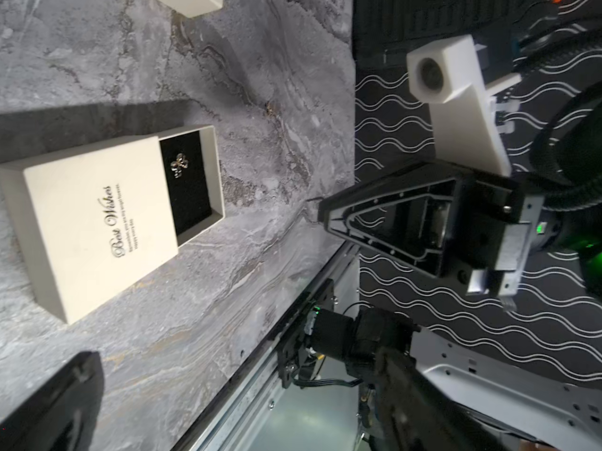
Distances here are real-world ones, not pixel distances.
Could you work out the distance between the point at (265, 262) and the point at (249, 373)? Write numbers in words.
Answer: one hundred twenty-eight millimetres
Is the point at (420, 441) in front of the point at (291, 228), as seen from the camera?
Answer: yes
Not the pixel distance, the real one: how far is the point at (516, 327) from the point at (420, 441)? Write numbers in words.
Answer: seven hundred thirty-three millimetres
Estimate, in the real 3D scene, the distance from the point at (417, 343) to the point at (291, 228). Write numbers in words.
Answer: two hundred eight millimetres
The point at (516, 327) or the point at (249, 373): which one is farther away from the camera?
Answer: the point at (516, 327)
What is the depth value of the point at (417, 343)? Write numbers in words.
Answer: four hundred fifty-seven millimetres
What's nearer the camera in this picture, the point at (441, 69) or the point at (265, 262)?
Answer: the point at (441, 69)
